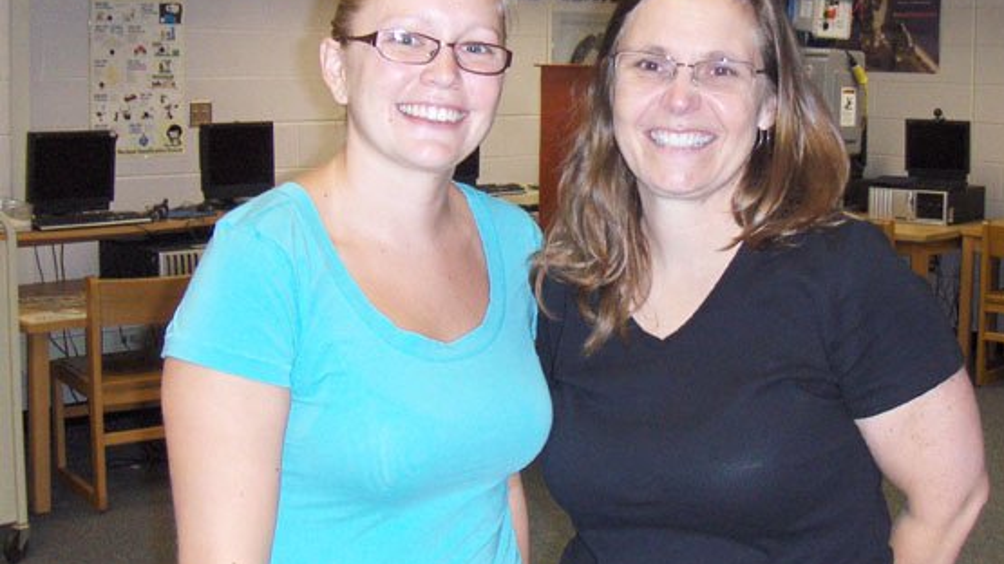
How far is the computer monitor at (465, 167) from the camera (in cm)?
687.1
